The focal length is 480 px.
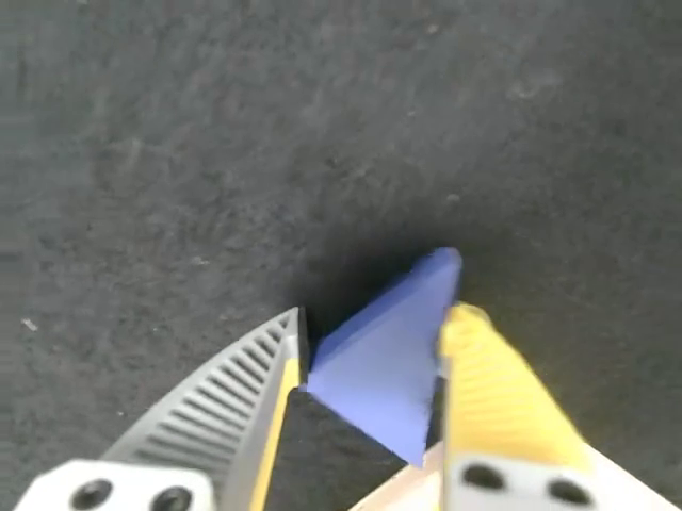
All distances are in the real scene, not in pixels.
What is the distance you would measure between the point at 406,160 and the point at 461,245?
2.2cm

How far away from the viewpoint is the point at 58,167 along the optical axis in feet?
0.309

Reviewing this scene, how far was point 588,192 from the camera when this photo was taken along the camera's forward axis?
0.095 metres

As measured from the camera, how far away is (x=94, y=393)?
122 mm

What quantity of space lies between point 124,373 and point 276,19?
88mm

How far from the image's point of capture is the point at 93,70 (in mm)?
86

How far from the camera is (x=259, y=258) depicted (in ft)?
0.338

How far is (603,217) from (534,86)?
31 mm

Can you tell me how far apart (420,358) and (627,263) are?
48mm

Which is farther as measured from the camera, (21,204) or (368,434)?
(368,434)

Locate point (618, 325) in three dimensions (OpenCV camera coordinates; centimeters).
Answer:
(6.5, 1.7, 11.0)

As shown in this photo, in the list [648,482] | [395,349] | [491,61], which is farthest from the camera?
[648,482]

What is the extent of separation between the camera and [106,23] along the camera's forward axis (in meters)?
0.082

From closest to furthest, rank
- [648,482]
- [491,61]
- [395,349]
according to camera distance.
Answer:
[491,61]
[395,349]
[648,482]

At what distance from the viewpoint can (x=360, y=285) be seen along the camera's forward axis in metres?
0.107

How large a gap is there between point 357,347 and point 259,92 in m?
0.059

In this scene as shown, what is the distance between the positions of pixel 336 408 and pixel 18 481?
97mm

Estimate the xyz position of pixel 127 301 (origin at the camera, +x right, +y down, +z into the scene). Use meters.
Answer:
(-0.045, 0.012, 0.109)

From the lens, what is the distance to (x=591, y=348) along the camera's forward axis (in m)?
0.113

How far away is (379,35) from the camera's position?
0.082 m

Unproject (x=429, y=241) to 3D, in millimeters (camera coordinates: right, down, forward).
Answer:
(21, -2, 101)

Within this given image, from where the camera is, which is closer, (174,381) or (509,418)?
(509,418)
